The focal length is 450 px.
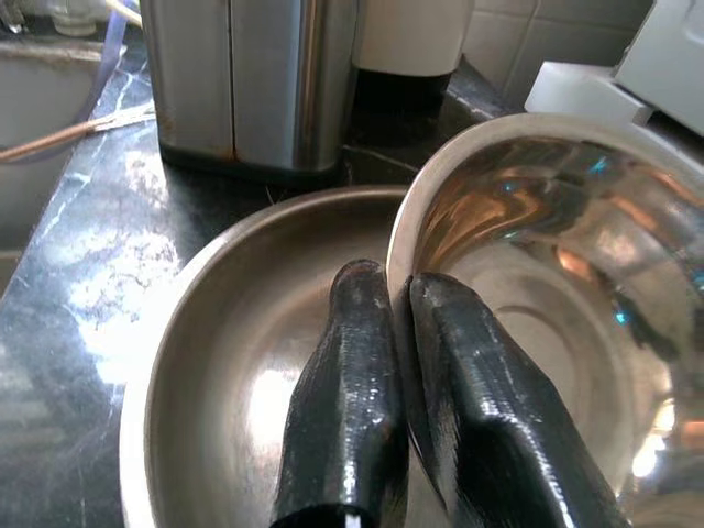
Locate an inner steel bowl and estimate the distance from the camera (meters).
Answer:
(551, 286), 0.157 meters

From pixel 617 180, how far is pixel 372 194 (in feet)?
0.317

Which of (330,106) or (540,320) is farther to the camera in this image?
(330,106)

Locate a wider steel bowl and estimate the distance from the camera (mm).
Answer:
[220,363], 148 mm

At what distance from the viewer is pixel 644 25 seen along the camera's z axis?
354 mm

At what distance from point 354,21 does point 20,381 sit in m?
0.206

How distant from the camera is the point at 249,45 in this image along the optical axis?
210mm

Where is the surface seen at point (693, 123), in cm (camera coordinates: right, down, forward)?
(24.7, -9.6, 31.4)

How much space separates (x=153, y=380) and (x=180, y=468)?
0.085ft

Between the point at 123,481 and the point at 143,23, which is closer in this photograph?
the point at 123,481

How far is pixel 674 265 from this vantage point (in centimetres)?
14.5

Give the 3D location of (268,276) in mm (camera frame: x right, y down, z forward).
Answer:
(-33, 8, 177)

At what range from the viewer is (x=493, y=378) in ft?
0.197

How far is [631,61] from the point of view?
36.3cm

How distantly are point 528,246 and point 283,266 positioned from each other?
9.5 centimetres

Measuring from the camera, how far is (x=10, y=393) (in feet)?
0.475

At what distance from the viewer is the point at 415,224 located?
0.339 feet

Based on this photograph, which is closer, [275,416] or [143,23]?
[275,416]

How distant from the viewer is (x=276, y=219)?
0.179 metres
